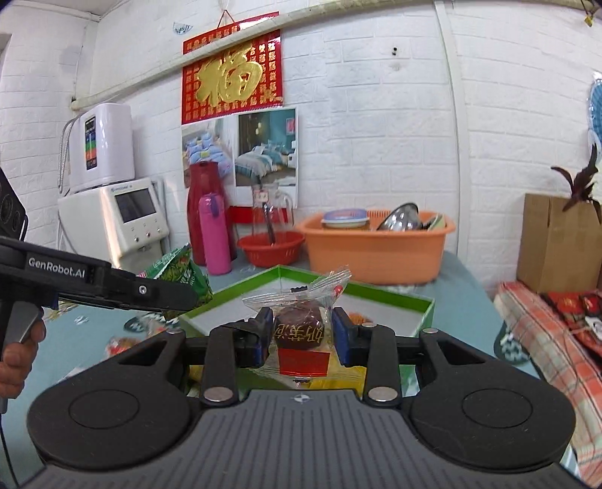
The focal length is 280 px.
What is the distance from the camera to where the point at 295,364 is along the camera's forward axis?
126 millimetres

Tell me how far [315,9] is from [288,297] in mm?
813

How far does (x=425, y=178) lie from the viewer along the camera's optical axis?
682 millimetres

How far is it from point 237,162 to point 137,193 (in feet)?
1.214

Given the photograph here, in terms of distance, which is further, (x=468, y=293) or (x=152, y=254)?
(x=152, y=254)

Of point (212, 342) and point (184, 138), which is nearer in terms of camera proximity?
point (212, 342)

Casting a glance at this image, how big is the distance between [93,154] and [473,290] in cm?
112.2

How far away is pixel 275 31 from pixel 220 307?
2.533 feet

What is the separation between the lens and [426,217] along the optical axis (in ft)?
2.171

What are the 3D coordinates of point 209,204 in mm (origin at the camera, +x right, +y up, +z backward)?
(-219, 93, -629)

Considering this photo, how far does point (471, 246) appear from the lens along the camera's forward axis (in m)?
0.688

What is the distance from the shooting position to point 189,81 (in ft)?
2.524

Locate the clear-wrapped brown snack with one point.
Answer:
(300, 331)

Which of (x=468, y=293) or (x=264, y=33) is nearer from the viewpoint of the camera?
(x=468, y=293)

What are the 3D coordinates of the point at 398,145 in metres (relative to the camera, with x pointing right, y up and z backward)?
(0.251, 0.261, -0.677)

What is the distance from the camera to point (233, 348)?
7.7 cm

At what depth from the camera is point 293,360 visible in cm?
12.5

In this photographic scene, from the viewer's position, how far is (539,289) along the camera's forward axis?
51.8 centimetres
